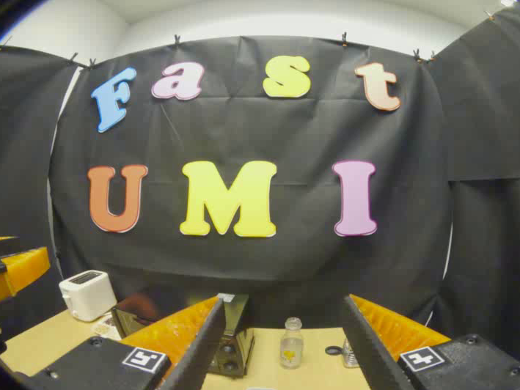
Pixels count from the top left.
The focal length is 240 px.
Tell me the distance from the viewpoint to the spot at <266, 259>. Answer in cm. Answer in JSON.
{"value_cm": 79}
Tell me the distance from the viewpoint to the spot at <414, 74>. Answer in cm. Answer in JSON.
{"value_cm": 77}
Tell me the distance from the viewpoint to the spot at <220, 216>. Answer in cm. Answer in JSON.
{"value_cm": 83}
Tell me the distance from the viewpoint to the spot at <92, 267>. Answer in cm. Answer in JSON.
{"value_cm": 87}
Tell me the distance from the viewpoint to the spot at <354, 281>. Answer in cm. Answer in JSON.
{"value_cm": 75}
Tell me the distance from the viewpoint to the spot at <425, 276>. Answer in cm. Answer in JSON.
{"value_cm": 71}
